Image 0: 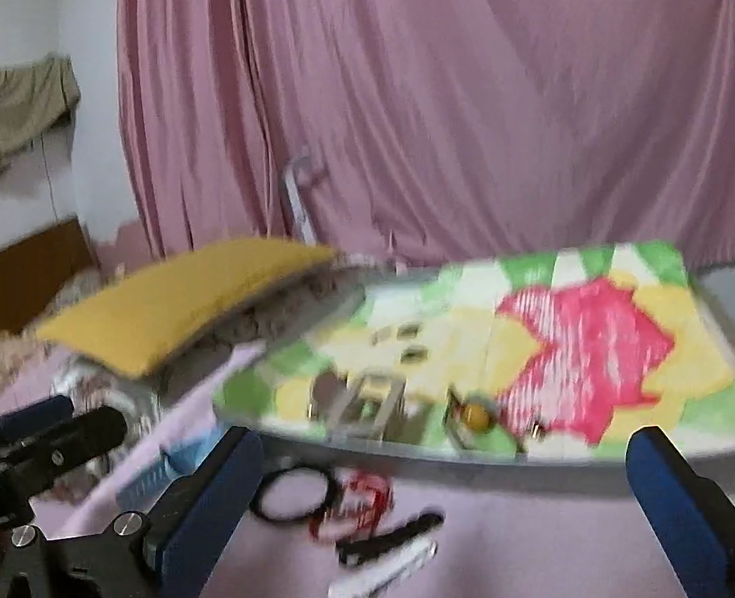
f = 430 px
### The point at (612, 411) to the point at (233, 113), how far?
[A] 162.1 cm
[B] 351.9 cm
A

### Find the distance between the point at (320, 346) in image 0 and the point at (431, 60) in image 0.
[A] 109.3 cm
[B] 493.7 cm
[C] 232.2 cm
A

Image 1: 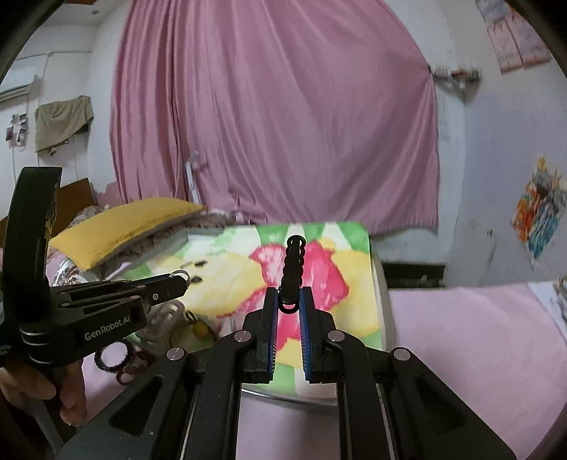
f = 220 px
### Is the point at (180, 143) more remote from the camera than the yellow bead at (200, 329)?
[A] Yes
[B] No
A

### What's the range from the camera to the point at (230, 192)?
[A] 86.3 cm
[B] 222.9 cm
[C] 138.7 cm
C

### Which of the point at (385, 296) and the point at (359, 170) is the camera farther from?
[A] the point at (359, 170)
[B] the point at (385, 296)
A

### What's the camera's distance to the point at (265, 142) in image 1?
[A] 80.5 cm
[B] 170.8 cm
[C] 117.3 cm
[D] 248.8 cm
C

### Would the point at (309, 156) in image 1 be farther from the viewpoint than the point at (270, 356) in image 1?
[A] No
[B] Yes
B

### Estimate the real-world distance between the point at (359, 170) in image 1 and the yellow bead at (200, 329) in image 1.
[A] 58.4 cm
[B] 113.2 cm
B

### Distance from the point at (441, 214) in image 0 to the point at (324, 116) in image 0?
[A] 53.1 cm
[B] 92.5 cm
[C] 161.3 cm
A

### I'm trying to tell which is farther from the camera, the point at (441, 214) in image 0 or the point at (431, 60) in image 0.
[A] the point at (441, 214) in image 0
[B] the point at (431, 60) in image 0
A

